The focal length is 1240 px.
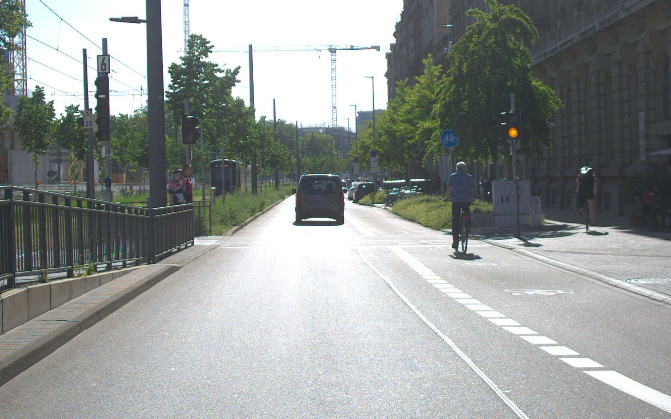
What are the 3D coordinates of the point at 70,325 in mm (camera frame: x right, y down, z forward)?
(-2500, 1086, 11738)

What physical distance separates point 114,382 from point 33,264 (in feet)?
11.7

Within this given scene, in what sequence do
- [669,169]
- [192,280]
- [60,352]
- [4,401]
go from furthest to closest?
[669,169]
[192,280]
[60,352]
[4,401]

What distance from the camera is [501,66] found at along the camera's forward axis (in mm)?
39259

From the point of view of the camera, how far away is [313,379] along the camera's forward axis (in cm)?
935

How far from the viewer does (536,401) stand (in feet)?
28.1

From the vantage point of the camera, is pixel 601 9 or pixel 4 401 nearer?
pixel 4 401

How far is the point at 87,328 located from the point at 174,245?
11448 millimetres

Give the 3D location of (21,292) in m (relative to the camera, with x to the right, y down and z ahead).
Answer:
(-2.93, 0.77, 11.60)

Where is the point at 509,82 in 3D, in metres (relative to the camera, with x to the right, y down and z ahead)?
(5.55, -4.05, 39.73)

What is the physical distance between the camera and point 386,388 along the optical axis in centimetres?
893

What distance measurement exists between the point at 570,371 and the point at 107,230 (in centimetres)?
855

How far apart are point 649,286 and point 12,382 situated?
33.3 feet

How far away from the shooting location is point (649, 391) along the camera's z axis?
8940mm

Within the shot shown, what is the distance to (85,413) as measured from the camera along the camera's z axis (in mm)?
7952

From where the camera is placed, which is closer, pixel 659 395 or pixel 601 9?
pixel 659 395

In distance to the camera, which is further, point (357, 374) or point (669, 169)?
point (669, 169)

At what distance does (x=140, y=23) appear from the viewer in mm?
24380

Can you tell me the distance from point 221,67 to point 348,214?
7.81 metres

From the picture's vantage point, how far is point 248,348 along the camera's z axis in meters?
11.0

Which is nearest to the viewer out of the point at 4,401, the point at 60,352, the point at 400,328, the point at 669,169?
the point at 4,401

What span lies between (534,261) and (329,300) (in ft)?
26.4

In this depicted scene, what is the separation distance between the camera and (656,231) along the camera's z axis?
3038 centimetres
